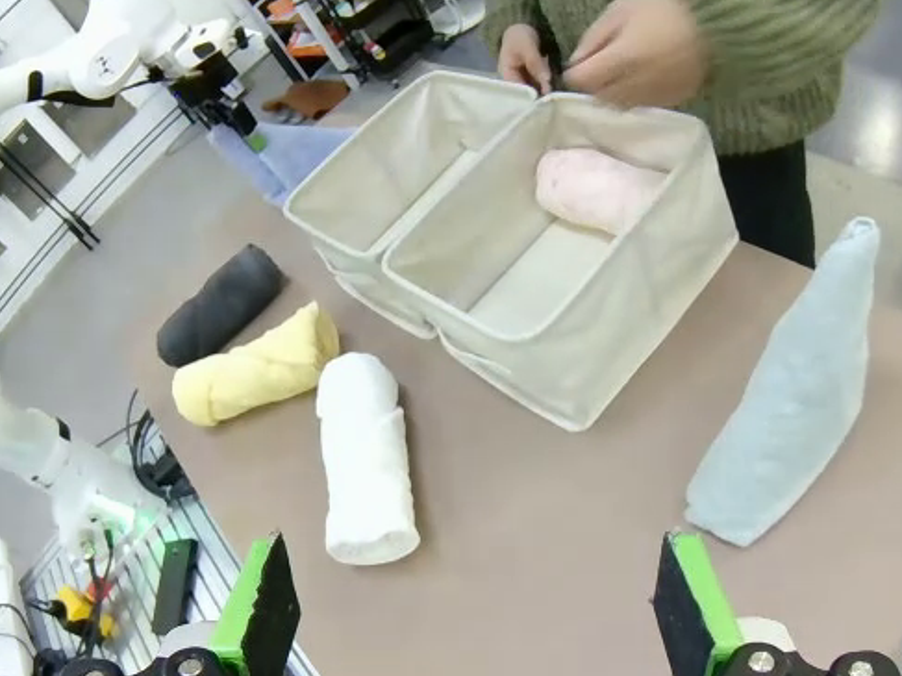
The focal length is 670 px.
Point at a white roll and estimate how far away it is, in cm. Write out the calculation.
Position in the image: (362, 419)
Opposite edges: (324, 461), (405, 456)
Apparent size = sqrt((405 - 324)^2 + (461 - 456)^2) = 81 px
Physical size ≈ 7.7 cm
Distance = focal length * physical size / apparent size = 670 * 7.7 / 81 = 63.7 cm
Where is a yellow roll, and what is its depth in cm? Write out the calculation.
Position in the image: (276, 367)
Opposite edges: (245, 344), (273, 400)
Apparent size = sqrt((273 - 245)^2 + (400 - 344)^2) = 63 px
Physical size ≈ 7.5 cm
Distance = focal length * physical size / apparent size = 670 * 7.5 / 63 = 79.8 cm
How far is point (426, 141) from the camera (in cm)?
87.5
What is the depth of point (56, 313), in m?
3.50
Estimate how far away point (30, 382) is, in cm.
318.2
